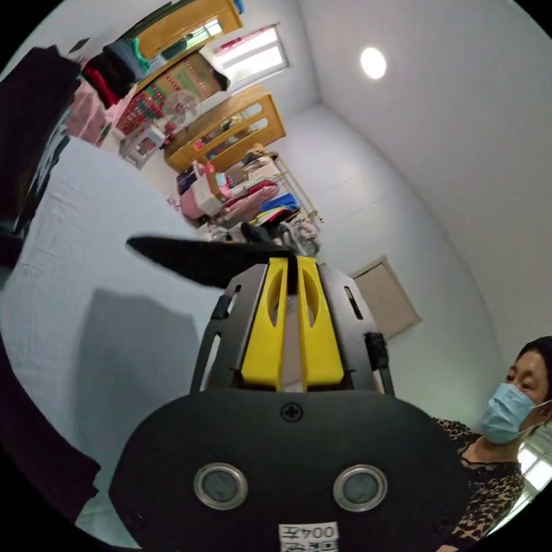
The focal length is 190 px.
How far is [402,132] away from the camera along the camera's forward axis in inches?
80.09

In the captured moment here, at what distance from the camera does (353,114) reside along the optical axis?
2785 mm

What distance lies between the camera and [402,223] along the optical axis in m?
2.652

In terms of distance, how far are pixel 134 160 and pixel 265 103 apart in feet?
7.813

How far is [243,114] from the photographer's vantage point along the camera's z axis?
9.466 feet

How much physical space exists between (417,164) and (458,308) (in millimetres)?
2416

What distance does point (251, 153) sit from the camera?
2.936m

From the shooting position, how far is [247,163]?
3.006m

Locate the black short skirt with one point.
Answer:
[199,257]

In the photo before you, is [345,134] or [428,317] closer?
[428,317]

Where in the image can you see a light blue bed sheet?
(83, 235)

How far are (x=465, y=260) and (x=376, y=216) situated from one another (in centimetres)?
177.3

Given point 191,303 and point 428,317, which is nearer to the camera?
point 191,303

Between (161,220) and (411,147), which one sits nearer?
(161,220)

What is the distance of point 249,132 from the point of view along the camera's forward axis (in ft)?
10.604

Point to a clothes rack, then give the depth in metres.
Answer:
(269, 201), 2.771 metres

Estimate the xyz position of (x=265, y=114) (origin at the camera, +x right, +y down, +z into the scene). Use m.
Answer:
(-0.262, -2.965, 2.835)

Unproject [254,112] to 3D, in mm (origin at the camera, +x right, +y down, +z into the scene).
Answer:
(-480, -3066, 2869)

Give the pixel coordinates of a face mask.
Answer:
(507,411)

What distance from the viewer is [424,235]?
8.286ft

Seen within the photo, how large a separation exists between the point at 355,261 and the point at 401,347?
1.513m
